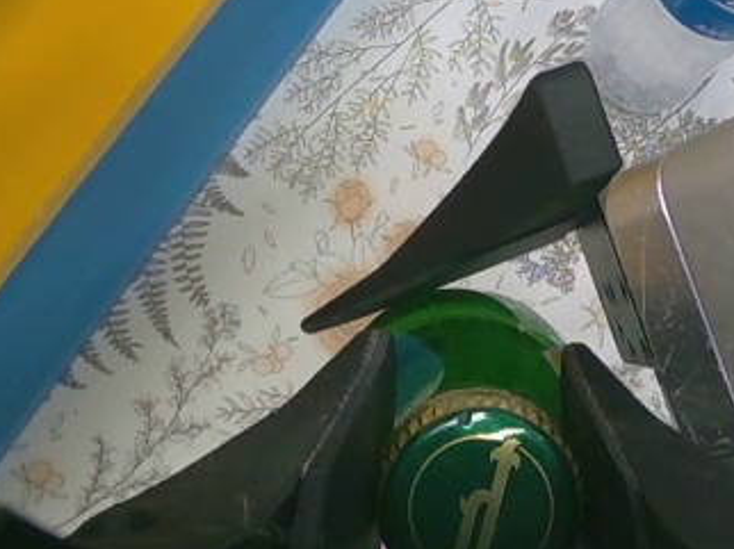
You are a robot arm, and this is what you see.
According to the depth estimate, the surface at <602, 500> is 4.0 in from the camera.
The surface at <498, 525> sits 4.4 in from the camera.
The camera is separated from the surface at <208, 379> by 16.5 in.
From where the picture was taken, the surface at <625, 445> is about 3.8 in away.
